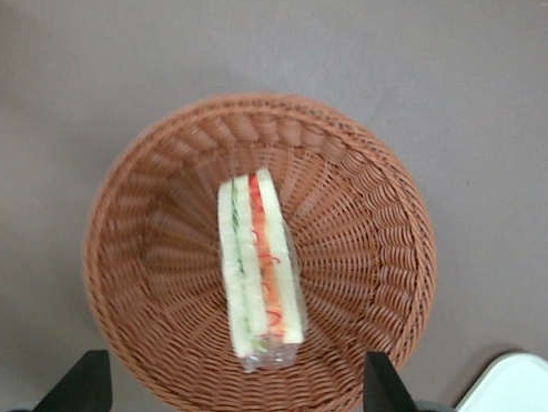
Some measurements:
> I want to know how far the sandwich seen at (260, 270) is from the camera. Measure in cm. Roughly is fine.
approx. 31 cm
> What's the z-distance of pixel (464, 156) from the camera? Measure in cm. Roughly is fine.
approx. 39 cm
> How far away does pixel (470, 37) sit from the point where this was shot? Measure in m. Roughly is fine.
approx. 0.37 m
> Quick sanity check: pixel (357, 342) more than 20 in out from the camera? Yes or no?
no
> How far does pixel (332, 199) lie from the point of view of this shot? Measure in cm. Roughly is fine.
approx. 38 cm
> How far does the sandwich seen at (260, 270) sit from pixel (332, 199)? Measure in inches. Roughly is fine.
approx. 4 in
